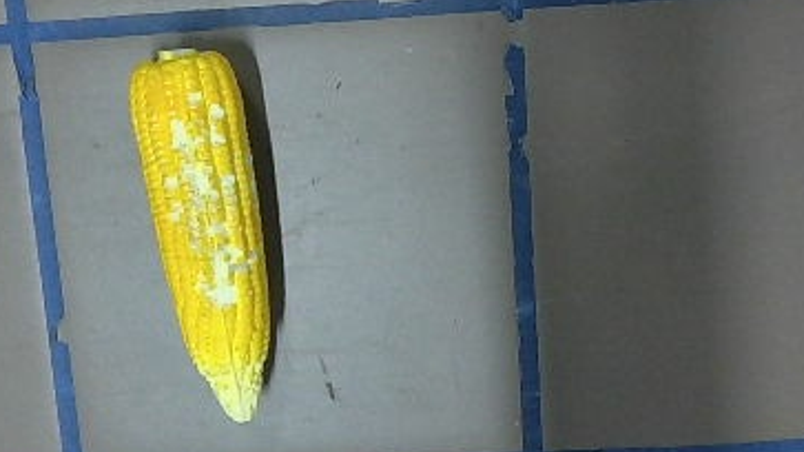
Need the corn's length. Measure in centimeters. about 18.1 cm
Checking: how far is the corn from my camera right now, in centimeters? about 45.7 cm
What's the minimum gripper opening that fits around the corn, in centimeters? about 4.6 cm
